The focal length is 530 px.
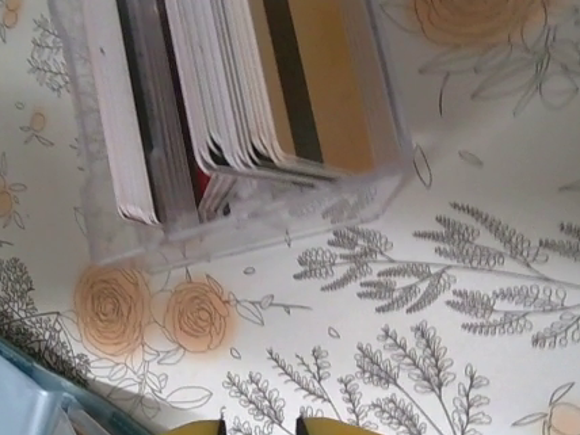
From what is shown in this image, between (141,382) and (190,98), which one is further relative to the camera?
(141,382)

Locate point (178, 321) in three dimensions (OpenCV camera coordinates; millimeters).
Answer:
(-42, 39, 195)

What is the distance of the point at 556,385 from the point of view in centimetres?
14.6

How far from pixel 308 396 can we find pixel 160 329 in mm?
63

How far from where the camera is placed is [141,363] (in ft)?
0.661

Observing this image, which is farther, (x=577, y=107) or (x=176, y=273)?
(x=176, y=273)

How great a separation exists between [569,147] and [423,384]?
0.078m

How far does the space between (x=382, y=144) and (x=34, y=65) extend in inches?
6.32

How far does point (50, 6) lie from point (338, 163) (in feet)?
0.592

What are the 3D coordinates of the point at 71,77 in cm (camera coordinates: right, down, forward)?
(-9.2, -5.9, 22.0)

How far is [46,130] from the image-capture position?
0.736 ft

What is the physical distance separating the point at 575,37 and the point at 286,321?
0.118 metres

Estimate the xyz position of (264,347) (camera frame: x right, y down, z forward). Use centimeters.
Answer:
(-0.9, 4.5, 18.1)

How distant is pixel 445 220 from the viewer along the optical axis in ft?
0.522

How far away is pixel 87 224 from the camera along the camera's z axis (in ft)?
0.702

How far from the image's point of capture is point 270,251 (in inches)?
7.13

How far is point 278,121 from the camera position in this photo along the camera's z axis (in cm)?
9.2

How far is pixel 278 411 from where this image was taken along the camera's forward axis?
178 millimetres

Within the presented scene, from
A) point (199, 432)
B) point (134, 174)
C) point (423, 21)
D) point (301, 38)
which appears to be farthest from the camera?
point (423, 21)

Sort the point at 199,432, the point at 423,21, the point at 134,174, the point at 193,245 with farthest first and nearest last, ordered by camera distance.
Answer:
the point at 193,245, the point at 423,21, the point at 134,174, the point at 199,432

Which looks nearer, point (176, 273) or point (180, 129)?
point (180, 129)

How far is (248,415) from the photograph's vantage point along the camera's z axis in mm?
182

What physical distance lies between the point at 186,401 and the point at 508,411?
110mm
